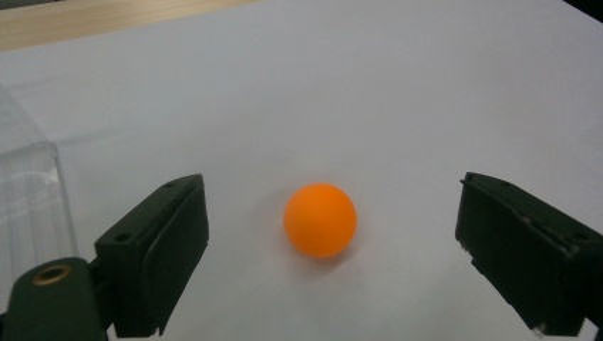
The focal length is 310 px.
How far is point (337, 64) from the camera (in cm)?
27.7
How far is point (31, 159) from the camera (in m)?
0.190
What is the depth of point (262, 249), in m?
0.178
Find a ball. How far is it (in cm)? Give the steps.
Location: (320, 219)
Endpoints: (320, 183), (320, 259)
Span in the image = 259 - 183 = 76 px
True span ≈ 4.0 cm
Depth = focal length · true span / span in the image = 310 · 4.0 / 76 = 16.3 cm
